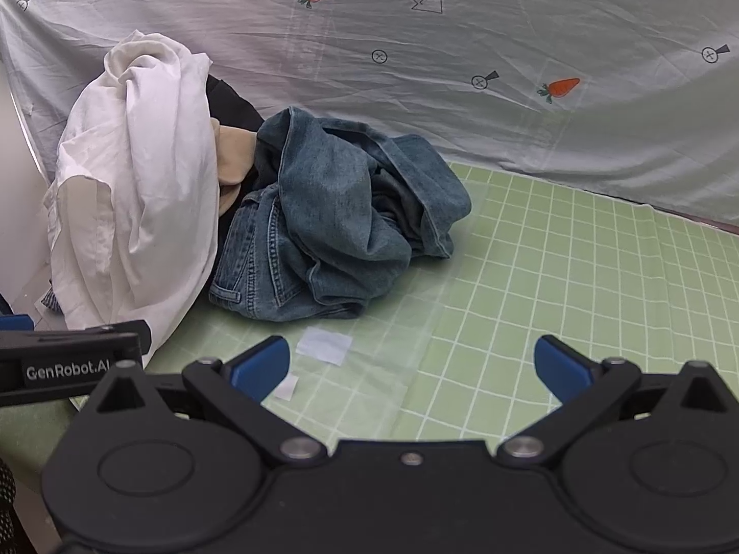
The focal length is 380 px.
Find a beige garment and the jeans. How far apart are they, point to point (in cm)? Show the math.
Beige garment: at (235, 142), depth ≈ 48.5 cm
Jeans: at (337, 214), depth ≈ 36.7 cm
Difference in the image plane ≈ 21.4 cm
Depth difference = 48.5 - 36.7 = 11.8 cm
Distance = √(difference in the image plane² + depth difference²) = √(21.4² + 11.8²) = 24.4 cm
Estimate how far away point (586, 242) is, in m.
0.528
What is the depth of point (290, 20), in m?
0.614
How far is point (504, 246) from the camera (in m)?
0.523
